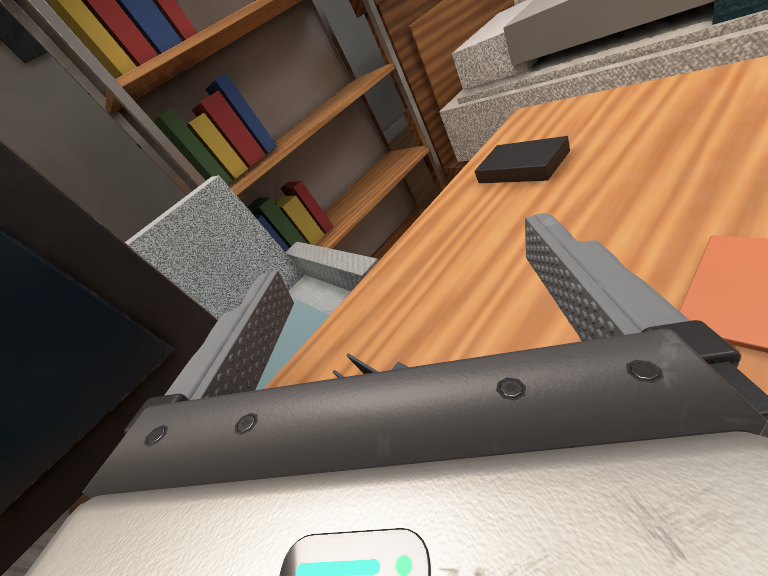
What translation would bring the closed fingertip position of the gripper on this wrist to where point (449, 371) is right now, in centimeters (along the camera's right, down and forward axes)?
(0.6, 2.7, -8.9)

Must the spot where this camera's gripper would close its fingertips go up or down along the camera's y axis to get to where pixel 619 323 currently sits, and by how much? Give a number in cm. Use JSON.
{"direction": "down", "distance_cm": 1.9}

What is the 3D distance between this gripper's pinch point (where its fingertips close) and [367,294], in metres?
0.435

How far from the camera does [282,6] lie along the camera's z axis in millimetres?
1338

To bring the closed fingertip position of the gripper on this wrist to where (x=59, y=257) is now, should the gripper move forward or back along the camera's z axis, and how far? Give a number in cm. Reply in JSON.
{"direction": "forward", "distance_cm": 9.0}

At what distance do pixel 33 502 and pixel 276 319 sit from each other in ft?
0.974

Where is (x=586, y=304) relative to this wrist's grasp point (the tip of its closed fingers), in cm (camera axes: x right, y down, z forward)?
(5.0, 1.6, -5.9)

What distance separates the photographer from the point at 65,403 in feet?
0.829

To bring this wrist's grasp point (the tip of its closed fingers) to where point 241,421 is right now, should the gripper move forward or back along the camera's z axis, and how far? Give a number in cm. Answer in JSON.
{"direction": "back", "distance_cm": 8.6}

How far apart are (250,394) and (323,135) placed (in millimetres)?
1842

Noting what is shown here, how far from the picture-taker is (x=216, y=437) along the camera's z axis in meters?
0.064

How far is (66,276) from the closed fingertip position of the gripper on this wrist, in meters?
0.251

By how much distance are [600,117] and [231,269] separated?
0.979 metres

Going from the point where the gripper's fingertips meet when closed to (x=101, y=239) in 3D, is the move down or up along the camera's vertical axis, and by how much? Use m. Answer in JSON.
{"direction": "up", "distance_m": 0.026}

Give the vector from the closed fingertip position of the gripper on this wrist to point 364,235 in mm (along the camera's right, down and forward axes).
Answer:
(-124, -304, 1845)

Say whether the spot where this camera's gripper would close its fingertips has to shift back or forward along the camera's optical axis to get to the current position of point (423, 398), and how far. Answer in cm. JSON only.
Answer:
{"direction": "back", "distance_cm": 9.2}

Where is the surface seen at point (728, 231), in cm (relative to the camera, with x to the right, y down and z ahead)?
(36.7, -6.0, 35.4)

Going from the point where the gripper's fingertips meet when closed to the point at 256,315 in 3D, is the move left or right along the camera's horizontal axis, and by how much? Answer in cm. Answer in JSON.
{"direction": "left", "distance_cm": 5.7}

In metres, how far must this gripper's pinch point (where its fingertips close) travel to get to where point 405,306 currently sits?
0.366

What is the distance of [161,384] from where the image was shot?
11.85 inches
